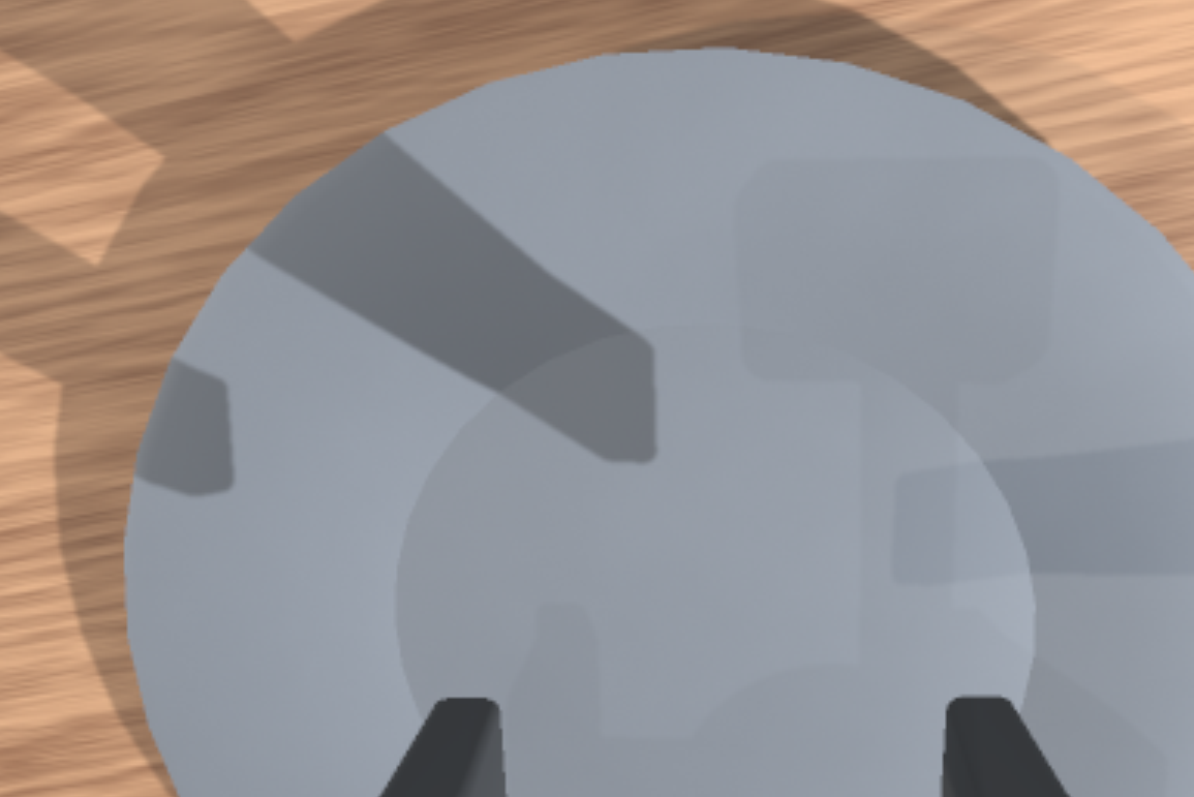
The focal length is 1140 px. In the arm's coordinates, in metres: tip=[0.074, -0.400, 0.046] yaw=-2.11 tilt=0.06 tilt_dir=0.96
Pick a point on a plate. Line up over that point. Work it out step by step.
Plate: pixel (721, 531)
Spot straight below the gripper: (741, 589)
Error right in the picture ≈ -0.004 m
Error up in the picture ≈ 0.012 m
Picture right, in the arm's axes = (cos(yaw), sin(yaw)) = (cos(-2.11), sin(-2.11)) = (-0.513, -0.858)
Picture up, in the arm's axes = (-sin(yaw), cos(yaw)) = (0.858, -0.513)
Move = error right × picture right + error up × picture up = -0.004 × (-0.513, -0.858) + 0.012 × (0.858, -0.513) = (0.012, -0.003) m
Goal = tip + move = (0.074, -0.400) + (0.012, -0.003) = (0.086, -0.403) m
Length of the move = √(0.012² + (-0.003)²) = 0.012 m
Lined up to begin with (within 0.02 m)? 0.012 < 0.02, so yes
